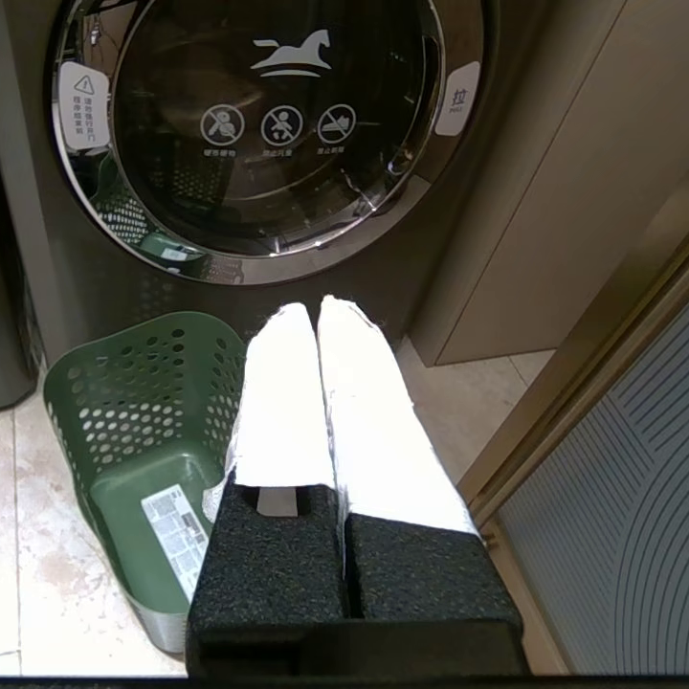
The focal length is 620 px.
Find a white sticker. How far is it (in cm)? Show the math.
Pixel: (80, 82)
Endpoints: (82, 65), (84, 148)
Apparent size = sqrt((84 - 82)^2 + (148 - 65)^2) = 83 px
Actual size ≈ 9.1 cm
Distance = focal length * actual size / apparent size = 620 * 9.1 / 83 = 68.0 cm
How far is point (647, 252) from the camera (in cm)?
55.7
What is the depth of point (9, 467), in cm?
102.3
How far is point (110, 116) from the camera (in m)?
0.68
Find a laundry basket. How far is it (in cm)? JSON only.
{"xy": [144, 388], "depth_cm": 93.4}
